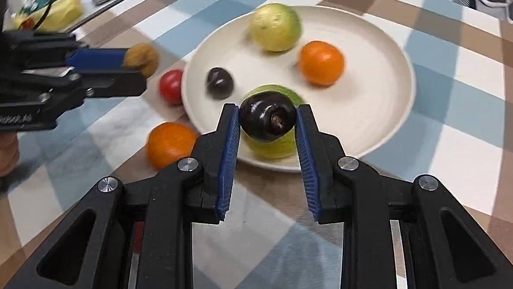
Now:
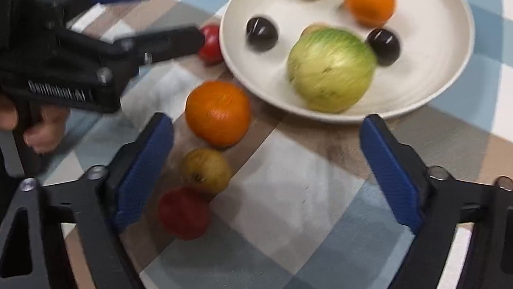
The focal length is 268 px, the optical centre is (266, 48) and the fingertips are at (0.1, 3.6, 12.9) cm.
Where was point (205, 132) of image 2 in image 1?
[162, 165]
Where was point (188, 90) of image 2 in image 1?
[150, 128]
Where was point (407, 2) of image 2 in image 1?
[358, 64]
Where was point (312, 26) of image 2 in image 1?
[264, 82]
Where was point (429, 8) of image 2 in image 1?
[378, 70]
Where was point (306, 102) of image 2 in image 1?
[248, 150]
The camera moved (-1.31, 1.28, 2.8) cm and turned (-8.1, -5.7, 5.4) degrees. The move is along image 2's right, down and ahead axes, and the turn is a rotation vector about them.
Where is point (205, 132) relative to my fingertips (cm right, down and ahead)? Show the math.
Match in image 1: (162, 165)
Lens distortion: too large to triangulate
Depth by eye ≈ 15.7 cm
Right of the camera ≈ -3.7 cm
Down from the camera ≈ 5.2 cm
Offset = (right, down, depth) − fingertips = (-3.7, 5.2, 15.7) − (0.1, 3.6, 12.9) = (-3.8, 1.6, 2.8) cm
Between the fingers? no
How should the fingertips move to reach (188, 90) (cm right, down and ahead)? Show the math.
Match in image 1: (150, 128)
Lens distortion: too large to triangulate
Depth by eye ≈ 22.5 cm
Right of the camera ≈ -6.8 cm
Down from the camera ≈ 3.6 cm
Offset = (right, down, depth) − fingertips = (-6.8, 3.6, 22.5) − (0.1, 3.6, 12.9) = (-6.9, 0.0, 9.6) cm
Between the fingers? no
